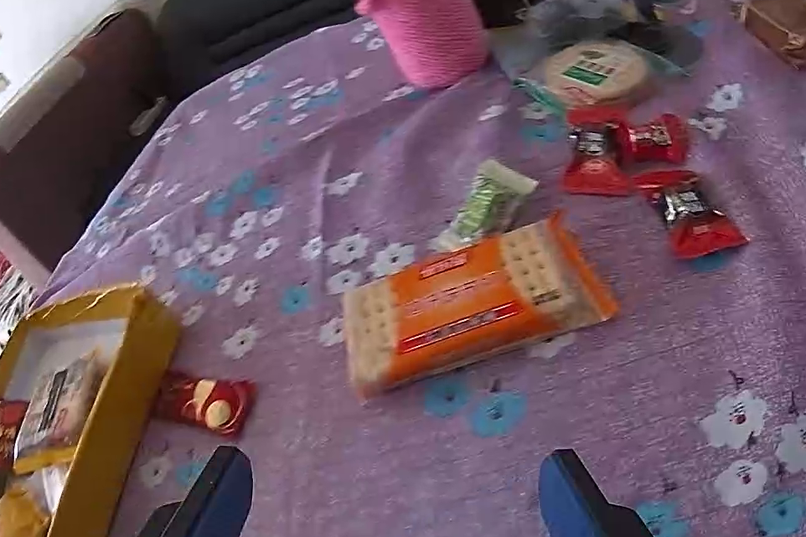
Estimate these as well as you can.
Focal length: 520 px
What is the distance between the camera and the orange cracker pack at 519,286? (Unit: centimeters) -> around 22.7 cm
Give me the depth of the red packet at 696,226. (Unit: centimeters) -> around 21.2 cm
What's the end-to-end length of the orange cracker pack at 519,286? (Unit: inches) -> around 4.7 in
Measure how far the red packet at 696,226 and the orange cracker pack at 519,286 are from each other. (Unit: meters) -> around 0.093 m
